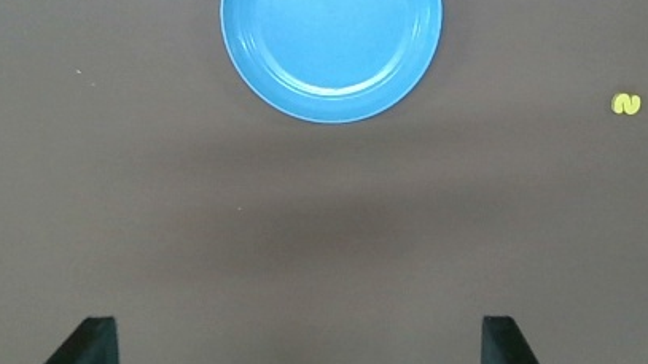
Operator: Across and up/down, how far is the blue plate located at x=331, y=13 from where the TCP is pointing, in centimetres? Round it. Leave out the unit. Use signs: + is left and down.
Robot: +0, -10
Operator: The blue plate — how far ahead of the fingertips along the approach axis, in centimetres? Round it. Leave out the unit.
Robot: 41
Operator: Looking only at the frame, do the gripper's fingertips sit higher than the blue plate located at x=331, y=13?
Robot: no
